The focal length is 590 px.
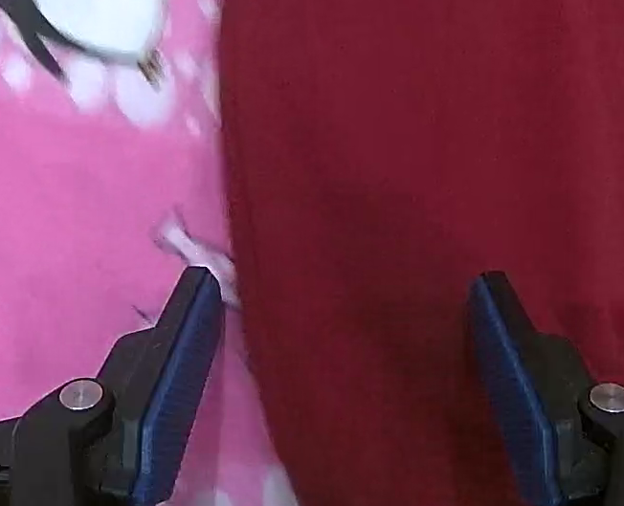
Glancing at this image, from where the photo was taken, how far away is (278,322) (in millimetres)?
130

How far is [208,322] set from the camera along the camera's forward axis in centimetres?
11.1

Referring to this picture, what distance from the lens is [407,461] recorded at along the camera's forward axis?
0.13m

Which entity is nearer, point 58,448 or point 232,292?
point 58,448

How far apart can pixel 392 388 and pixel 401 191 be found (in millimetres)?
46

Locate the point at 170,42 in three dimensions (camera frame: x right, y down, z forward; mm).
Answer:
(-36, -51, 138)

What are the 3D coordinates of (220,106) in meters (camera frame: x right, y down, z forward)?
(-0.023, -0.035, 0.140)

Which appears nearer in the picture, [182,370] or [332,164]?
[182,370]

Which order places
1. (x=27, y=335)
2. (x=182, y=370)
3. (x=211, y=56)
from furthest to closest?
(x=211, y=56) → (x=27, y=335) → (x=182, y=370)

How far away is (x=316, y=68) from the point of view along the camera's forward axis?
13.8cm

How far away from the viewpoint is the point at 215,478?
0.415 ft

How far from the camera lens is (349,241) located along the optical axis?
13.4cm

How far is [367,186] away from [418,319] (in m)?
0.03

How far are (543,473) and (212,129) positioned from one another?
0.10m

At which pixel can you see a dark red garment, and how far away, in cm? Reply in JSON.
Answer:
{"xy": [540, 55], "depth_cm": 15.7}

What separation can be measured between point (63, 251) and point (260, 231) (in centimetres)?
4.5

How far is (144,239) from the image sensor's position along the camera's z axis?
0.13 m

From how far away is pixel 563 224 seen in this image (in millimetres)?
152
